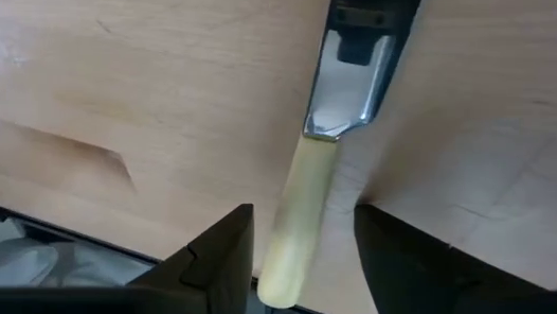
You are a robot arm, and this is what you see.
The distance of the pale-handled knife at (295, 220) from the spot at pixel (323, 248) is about 2.4 cm.
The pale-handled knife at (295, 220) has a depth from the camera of 9.8 cm.
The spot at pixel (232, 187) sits 10.7 cm from the camera.
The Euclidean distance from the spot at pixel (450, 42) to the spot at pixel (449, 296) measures 4.5 cm.
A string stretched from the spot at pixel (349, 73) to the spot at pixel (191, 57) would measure 3.8 cm.
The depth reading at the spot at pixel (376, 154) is 8.3 cm.
